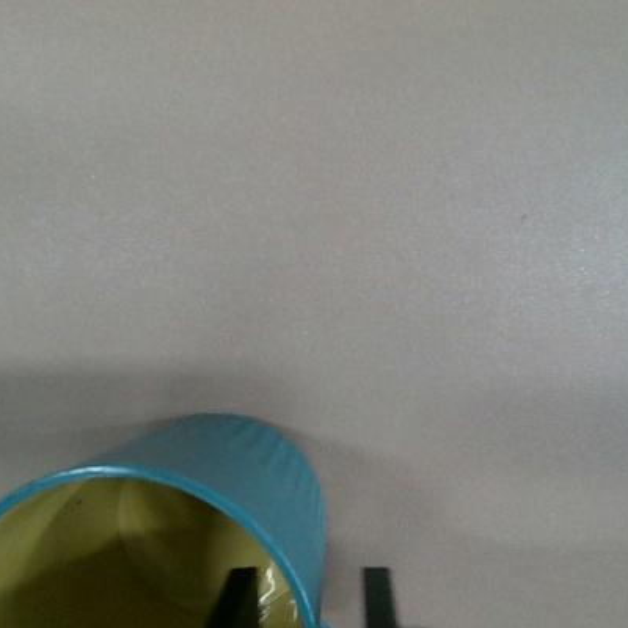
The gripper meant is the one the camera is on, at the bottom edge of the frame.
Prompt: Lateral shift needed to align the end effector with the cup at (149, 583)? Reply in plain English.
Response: About 5.8 centimetres left, I think.

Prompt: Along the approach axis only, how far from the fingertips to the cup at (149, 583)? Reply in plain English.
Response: Close to 4.4 centimetres.

